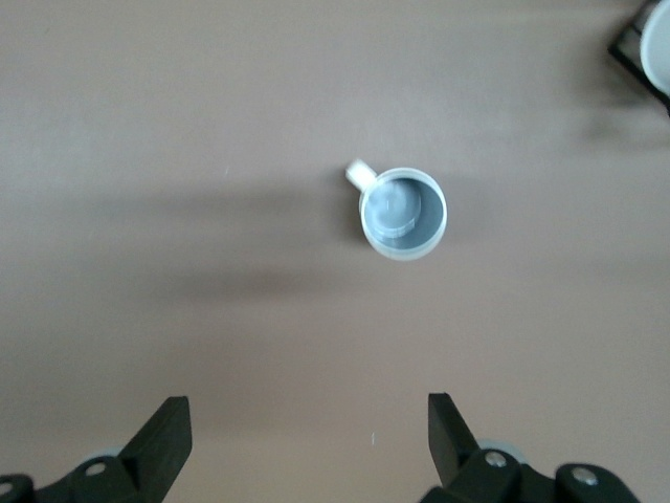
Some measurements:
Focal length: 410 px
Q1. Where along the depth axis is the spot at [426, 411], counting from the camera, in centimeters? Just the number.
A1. 53.5

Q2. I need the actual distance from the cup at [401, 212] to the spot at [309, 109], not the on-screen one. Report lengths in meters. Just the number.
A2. 0.156

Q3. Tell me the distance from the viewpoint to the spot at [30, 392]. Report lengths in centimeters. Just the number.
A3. 52.8

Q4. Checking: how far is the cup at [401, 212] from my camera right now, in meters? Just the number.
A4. 0.467

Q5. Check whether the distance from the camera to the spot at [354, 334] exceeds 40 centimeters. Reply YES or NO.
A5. YES

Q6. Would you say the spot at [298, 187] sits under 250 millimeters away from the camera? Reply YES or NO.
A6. NO

